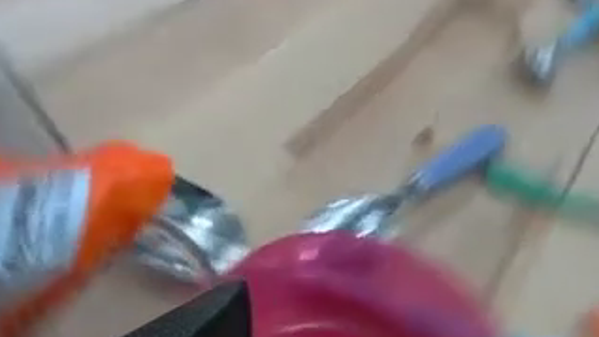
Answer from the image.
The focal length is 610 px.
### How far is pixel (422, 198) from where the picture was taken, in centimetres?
29.8 cm.

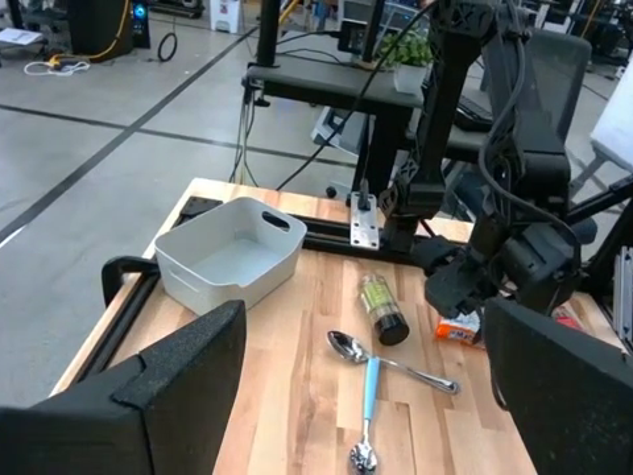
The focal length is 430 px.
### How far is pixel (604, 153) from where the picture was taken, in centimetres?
172.2 cm.

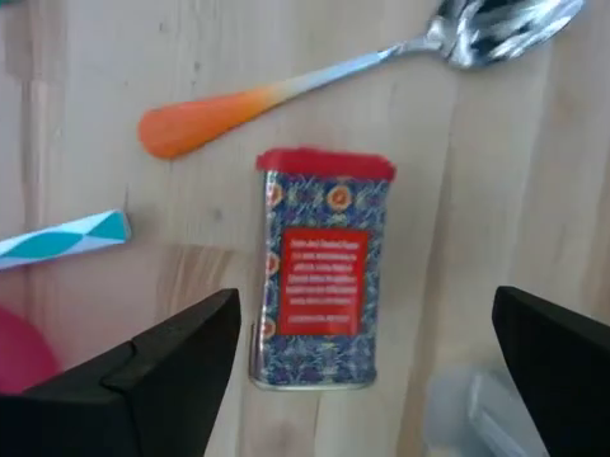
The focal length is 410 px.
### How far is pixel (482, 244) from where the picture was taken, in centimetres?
20.7 cm.

